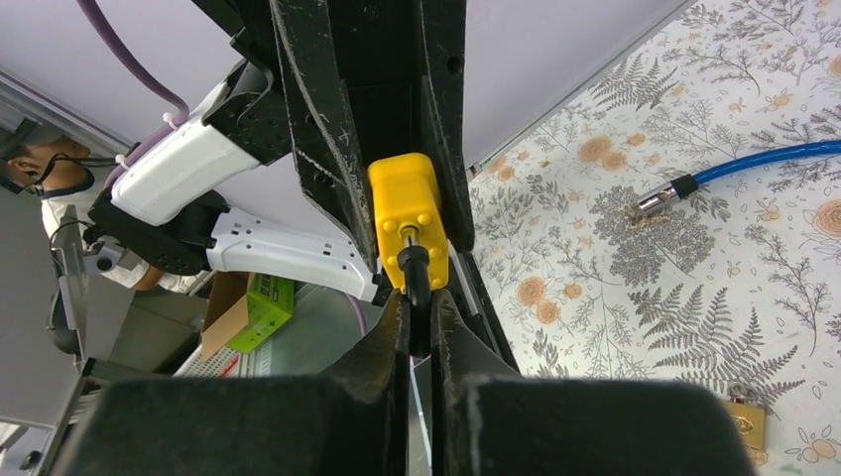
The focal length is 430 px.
Input: The small brass padlock at (x=749, y=414), left or right of the fingertips, and how much?
Output: right by 26.2 cm
Input: Compute the distance along the gripper's forward axis from the finger tips to the small brass padlock at (x=749, y=414).
Output: 3.2 cm
